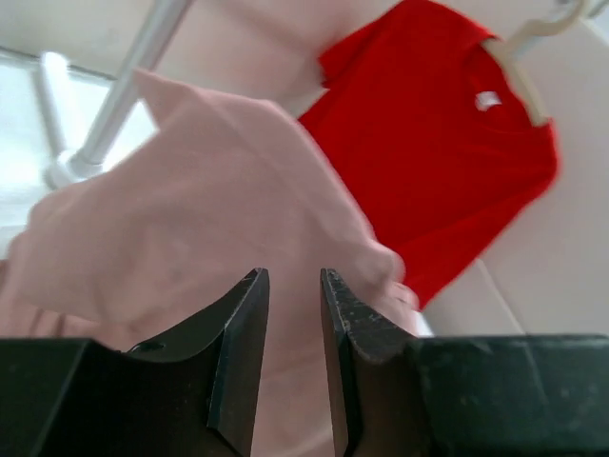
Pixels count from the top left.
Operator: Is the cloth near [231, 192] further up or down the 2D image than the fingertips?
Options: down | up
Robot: up
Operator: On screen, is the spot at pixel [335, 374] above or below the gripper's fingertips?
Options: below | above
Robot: below
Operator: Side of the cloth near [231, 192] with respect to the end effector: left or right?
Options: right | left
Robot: left
